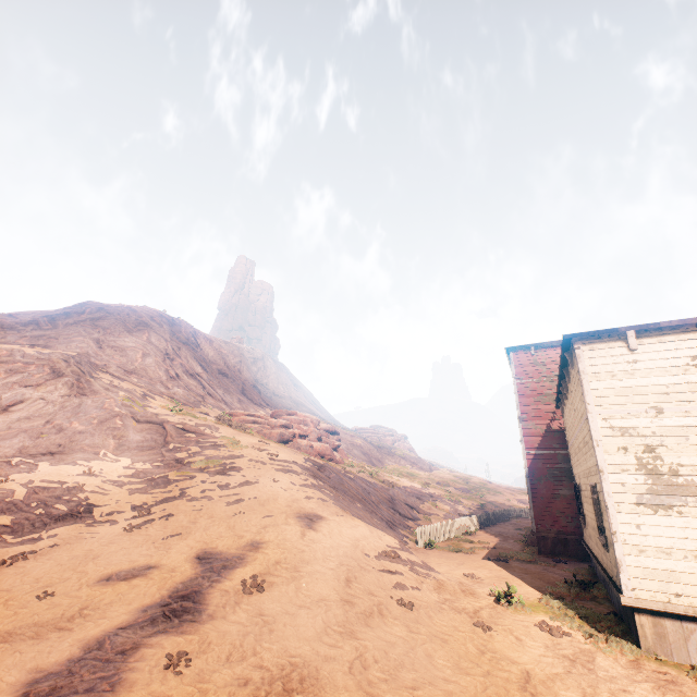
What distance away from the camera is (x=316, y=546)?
10.7 m

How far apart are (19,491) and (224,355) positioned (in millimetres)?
49649

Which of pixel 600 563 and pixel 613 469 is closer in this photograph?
pixel 613 469

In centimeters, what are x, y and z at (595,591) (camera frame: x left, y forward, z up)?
(-798, 1127, -787)

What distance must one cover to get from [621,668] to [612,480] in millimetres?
3560

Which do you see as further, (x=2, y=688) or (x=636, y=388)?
(x=636, y=388)

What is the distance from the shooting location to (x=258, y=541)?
1049 cm

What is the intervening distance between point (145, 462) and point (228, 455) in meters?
3.78

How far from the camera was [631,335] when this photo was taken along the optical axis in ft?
29.5

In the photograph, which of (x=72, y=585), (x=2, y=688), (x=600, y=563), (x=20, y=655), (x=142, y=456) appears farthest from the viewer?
(x=142, y=456)

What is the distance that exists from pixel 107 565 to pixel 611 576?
1325 cm

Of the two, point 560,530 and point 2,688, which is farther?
point 560,530

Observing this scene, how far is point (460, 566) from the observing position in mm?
14344

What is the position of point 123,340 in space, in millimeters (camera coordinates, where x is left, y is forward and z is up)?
(22868, 35438, 831)

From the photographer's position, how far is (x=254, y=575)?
8.58m

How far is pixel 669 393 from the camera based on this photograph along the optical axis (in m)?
8.38

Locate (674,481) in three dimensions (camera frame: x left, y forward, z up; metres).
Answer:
(-7.32, 7.82, -2.99)

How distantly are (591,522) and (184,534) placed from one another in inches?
526

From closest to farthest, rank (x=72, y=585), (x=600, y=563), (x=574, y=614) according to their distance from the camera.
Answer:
(x=72, y=585), (x=574, y=614), (x=600, y=563)

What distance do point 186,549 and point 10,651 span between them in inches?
170

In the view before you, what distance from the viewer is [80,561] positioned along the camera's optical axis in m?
9.45

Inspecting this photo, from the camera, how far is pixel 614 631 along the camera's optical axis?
8.49 m

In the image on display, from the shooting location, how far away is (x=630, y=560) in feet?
25.4
